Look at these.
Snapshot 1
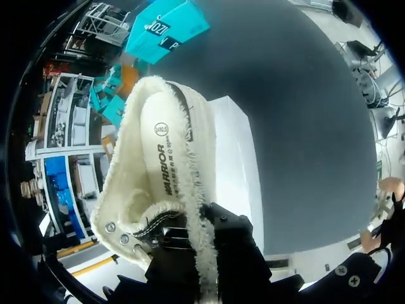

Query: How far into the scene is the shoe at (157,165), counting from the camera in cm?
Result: Roughly 10.7 centimetres from the viewpoint.
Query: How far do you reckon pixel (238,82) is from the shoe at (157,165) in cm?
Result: 30.2 centimetres
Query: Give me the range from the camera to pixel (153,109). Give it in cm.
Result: Around 10.0 centimetres.
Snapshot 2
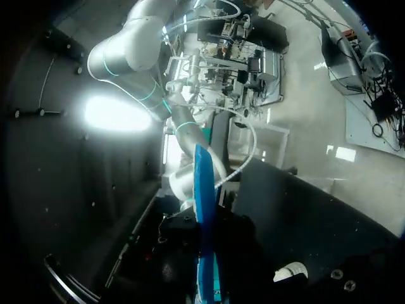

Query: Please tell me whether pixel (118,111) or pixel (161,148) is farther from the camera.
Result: It's pixel (161,148).
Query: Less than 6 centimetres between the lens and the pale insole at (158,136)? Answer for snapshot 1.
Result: No
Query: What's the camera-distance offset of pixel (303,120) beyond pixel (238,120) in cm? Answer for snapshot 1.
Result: Estimated 3.6 centimetres.
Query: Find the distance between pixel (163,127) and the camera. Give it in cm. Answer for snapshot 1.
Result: I'd say 10.1 centimetres.
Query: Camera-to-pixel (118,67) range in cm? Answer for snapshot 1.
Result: About 94.8 centimetres.
